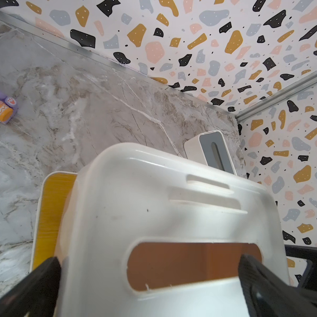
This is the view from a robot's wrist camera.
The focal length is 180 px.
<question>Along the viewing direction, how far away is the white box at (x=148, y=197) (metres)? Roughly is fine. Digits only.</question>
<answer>0.11</answer>
